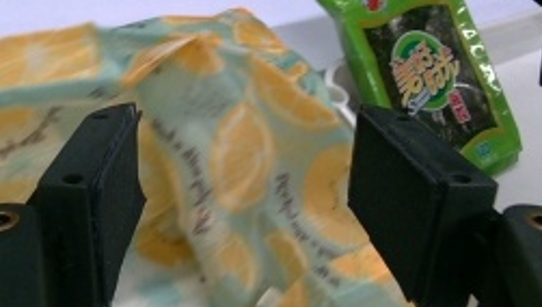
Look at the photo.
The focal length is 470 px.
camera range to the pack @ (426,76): 11.8 inches
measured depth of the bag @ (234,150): 7.4 inches
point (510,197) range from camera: 12.6 inches
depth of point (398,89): 11.3 inches
